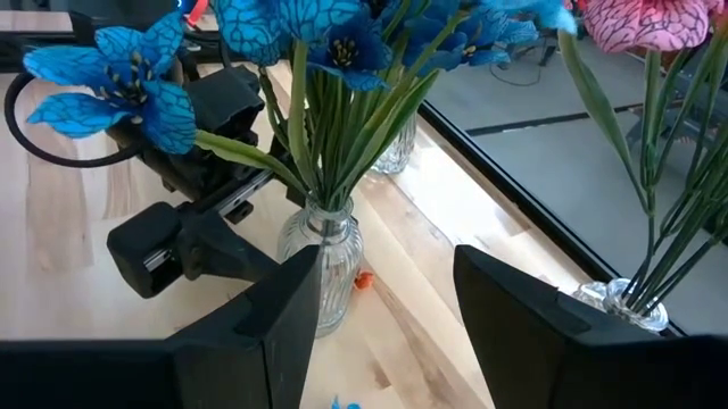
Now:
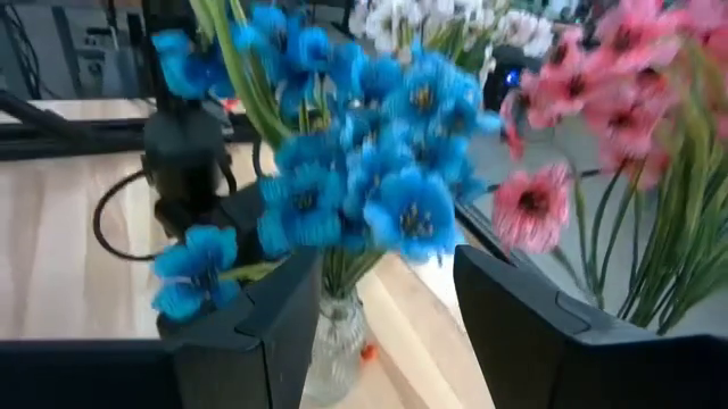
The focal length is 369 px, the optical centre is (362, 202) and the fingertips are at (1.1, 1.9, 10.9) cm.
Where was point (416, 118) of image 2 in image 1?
out of view
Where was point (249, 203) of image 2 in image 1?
[214, 97]
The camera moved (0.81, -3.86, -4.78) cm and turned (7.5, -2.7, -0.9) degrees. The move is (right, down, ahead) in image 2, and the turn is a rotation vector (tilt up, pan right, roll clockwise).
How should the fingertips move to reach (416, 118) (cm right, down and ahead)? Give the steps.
Same point in image 1: out of view, so can't triangulate
Depth ≈ 15.2 cm
Right of the camera = (x − centre x) × depth ÷ focal length = (416 − 362) × 15.2 ÷ 369 = 2.2 cm
Down from the camera = (y − centre y) × depth ÷ focal length = (118 − 202) × 15.2 ÷ 369 = -3.5 cm
From the fingertips = (right, down, depth) − fingertips = (2.2, -3.5, 15.2) − (1.1, 1.9, 10.9) = (1.1, -5.4, 4.3) cm
Between the fingers? no
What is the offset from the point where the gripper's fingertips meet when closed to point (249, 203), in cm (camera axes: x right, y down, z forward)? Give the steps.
Same point in image 1: (214, 97)
Lens distortion: small
Corrected for the turn = (214, 97) rotated by (-7.5, 2.7, 0.9) degrees = (239, 147)
Shift in y = 147 − 203 = -56 px
Pixels from centre = 147 − 202 = -55 px
Depth = (focal length × move down − pixels from centre × move ahead) ÷ shift = (369 × (-3.86) − (-55) × (-4.78)) ÷ (-56) = (-1424.34 − 262.9) ÷ (-56) = -1687.24 ÷ (-56) = 30.1 cm
Right of the camera = (x − centre x) × depth ÷ focal length = (249 − 362) × 30.1 ÷ 369 = -9.2 cm
Down from the camera = (y − centre y) × depth ÷ focal length = (203 − 202) × 30.1 ÷ 369 = 0.1 cm
From the fingertips = (right, down, depth) − fingertips = (-9.2, 0.1, 30.1) − (1.1, 1.9, 10.9) = (-10.3, -1.8, 19.2) cm
Between the fingers? no
